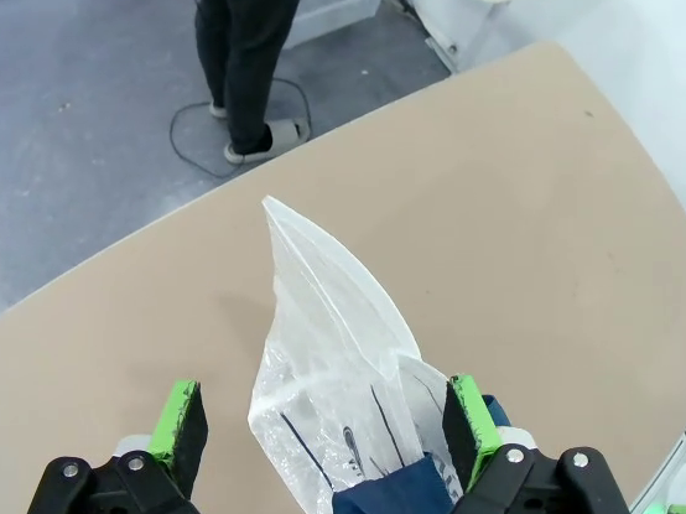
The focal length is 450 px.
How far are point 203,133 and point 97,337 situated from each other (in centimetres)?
125.2

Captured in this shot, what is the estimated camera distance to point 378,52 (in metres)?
1.678

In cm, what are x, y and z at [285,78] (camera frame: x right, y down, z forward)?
(-20.8, -65.4, 155.1)

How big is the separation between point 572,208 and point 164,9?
1874 mm

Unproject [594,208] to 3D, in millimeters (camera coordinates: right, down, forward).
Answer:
(333, -63, 528)

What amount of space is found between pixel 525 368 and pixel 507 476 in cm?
39.2

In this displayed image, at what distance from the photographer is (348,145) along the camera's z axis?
19.26 inches

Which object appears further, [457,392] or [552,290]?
[552,290]

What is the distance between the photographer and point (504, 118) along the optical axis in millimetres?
547

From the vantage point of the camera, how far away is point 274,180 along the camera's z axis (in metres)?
0.461

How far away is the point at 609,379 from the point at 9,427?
0.651m

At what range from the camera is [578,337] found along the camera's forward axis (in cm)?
46.4

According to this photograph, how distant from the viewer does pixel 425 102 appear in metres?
0.532

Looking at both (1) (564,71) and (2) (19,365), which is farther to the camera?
(1) (564,71)

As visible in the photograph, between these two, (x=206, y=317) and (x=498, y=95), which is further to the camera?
(x=498, y=95)

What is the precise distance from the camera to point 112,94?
1.474 metres

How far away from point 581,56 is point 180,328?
131.8cm

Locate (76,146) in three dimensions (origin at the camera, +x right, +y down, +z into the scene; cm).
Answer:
(-95.6, -39.8, 138.4)

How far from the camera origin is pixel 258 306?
418 millimetres

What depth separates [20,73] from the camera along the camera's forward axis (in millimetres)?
1441

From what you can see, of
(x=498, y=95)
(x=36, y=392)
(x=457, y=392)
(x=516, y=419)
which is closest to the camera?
(x=457, y=392)

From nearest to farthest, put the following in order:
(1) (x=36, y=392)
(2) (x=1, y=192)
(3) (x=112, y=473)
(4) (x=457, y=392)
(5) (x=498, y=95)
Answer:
(3) (x=112, y=473) → (4) (x=457, y=392) → (1) (x=36, y=392) → (5) (x=498, y=95) → (2) (x=1, y=192)

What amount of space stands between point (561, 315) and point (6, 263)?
1567 mm
